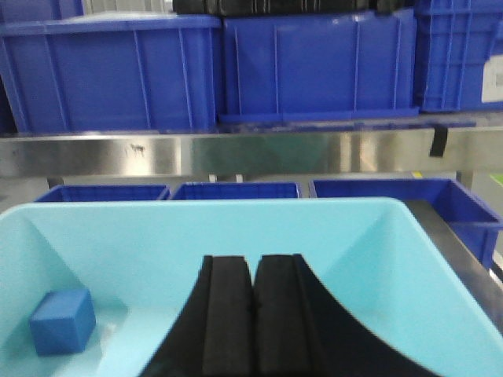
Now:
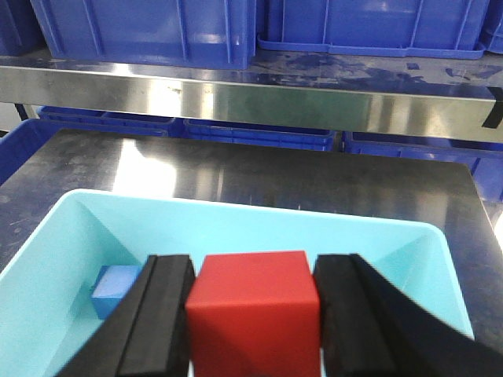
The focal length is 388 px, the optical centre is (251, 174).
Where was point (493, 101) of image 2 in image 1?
[433, 130]
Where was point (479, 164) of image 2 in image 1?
hidden
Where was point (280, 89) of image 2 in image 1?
[238, 137]
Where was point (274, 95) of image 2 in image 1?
[233, 143]
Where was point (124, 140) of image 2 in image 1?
hidden
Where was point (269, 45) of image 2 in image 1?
[229, 118]
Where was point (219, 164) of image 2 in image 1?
hidden
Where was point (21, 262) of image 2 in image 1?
out of view
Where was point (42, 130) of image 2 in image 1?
hidden
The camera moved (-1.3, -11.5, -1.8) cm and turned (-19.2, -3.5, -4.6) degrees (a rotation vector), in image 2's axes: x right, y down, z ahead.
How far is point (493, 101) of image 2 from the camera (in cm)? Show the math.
Match in image 1: (433, 130)
Lens distortion: small
Corrected for the turn = (433, 130) rotated by (19.2, 3.5, 4.6) degrees = (492, 2)
Shift in y = 2 - 101 = -99 px
Pixels from centre = 2 - 174 = -172 px
Depth = (focal length · move down - pixels from centre · move ahead) / shift = (388 · (-11.5) - (-172) · (-1.8)) / (-99) = (-4462 - 309.6) / (-99) = -4771.6 / (-99) = 48.2 cm
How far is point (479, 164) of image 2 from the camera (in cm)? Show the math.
Match in image 1: hidden, so can't triangulate
Depth by eye ≈ 97.5 cm
